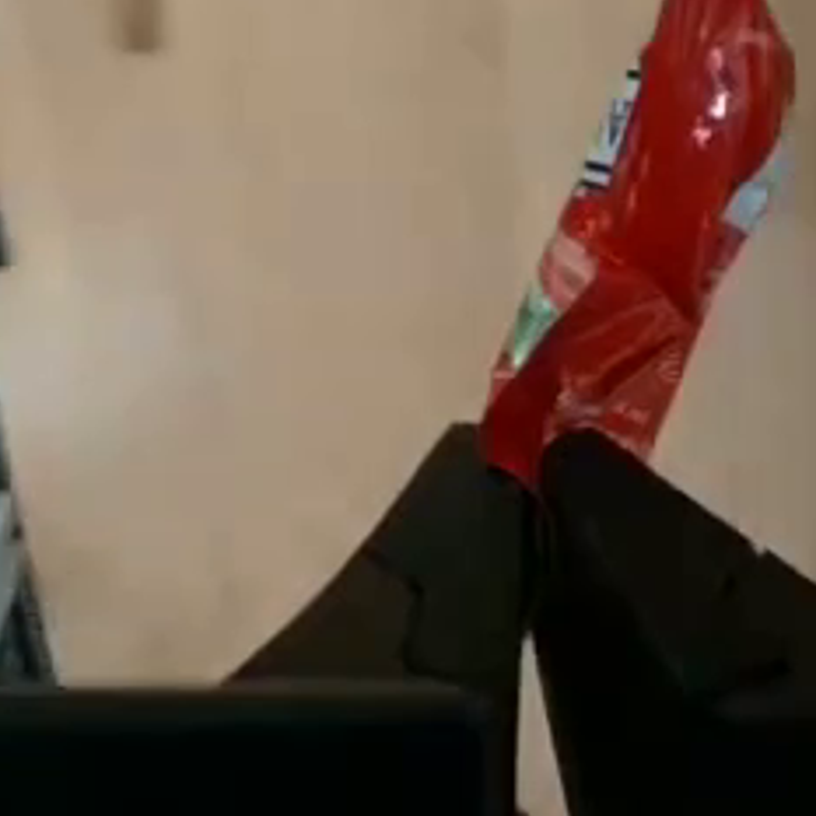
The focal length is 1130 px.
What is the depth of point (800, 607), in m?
0.067
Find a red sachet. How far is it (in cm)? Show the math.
Location: (677, 169)
Edges: (576, 186), (733, 255)
Size in the image = √((733 − 576)² + (255 − 186)²) = 171 px
Physical size ≈ 1.6 cm
Distance = focal length × physical size ÷ size in the image = 1130 × 1.6 ÷ 171 = 10.6 cm
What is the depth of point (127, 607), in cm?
37.3
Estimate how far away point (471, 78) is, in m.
0.262
